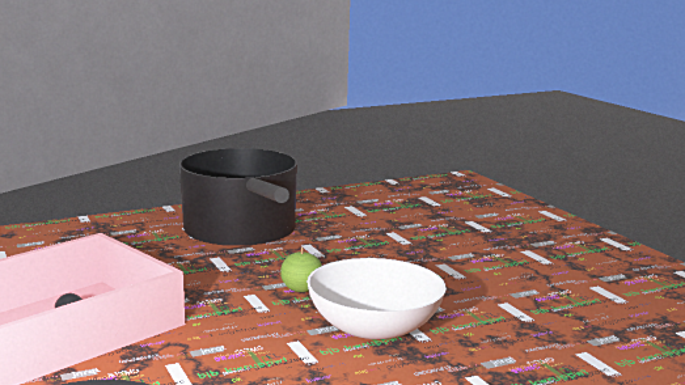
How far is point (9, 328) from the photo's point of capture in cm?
90.8

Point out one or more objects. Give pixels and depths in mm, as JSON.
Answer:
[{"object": "pot", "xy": [237, 199], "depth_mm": 1356}, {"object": "bowl", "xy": [376, 293], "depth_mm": 1166}]

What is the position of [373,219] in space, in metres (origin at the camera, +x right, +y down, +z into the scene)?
(0.055, 0.048, 1.529)

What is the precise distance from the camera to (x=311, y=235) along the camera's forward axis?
1441 millimetres

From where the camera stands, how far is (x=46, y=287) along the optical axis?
45.17 inches

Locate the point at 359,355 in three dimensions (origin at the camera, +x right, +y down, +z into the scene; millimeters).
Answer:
(21, 198, 1032)

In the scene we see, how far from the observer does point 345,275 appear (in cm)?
116.5

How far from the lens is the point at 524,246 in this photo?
1.41 m

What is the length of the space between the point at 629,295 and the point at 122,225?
2.690ft

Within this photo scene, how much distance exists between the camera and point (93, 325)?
3.246 feet

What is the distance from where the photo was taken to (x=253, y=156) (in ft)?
5.04

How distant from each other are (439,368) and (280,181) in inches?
19.18

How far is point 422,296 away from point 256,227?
35.5 centimetres

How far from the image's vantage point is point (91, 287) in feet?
3.92
